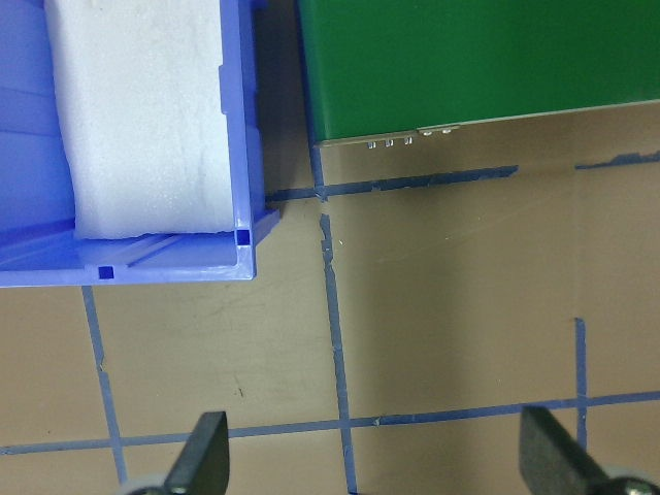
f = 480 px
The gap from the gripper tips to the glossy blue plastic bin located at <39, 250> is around 12.8 in.
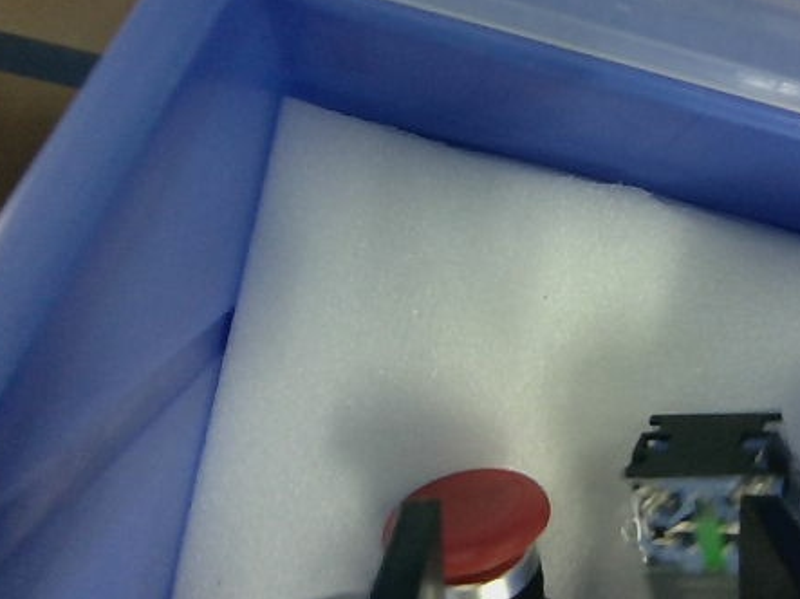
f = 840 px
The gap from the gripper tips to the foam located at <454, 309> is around 2.6 in.
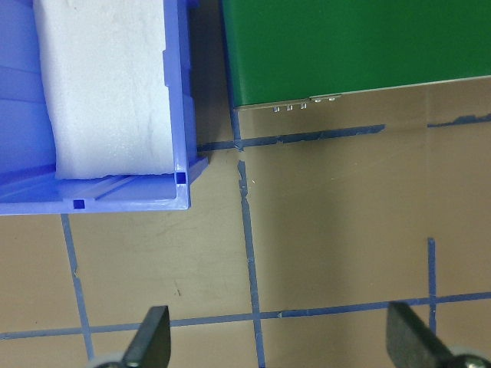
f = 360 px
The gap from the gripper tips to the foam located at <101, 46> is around 14.1 in.
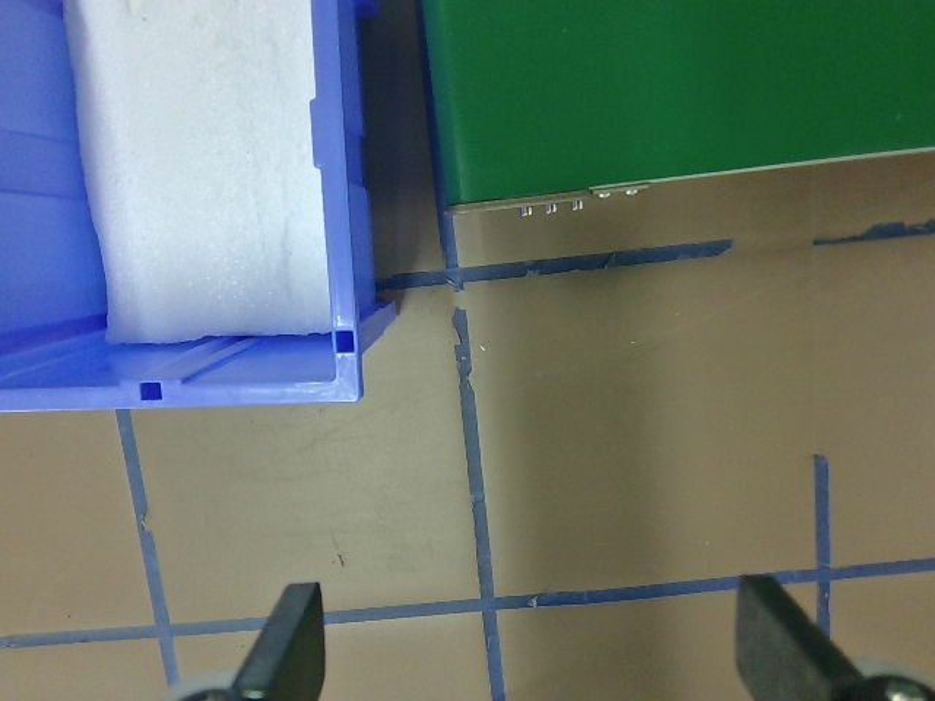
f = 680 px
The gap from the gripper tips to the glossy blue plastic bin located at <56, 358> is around 12.8 in.
